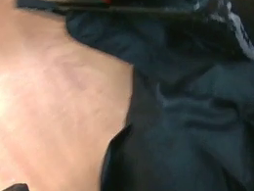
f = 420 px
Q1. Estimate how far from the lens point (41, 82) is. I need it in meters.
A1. 0.199 meters

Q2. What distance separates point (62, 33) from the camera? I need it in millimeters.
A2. 201 millimeters

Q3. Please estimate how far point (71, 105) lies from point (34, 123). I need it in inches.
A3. 0.8 inches

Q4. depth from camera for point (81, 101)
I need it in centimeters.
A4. 19.9 centimeters

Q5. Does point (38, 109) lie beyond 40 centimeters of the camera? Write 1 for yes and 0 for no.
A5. 0

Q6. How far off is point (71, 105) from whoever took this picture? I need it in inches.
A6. 7.8 inches

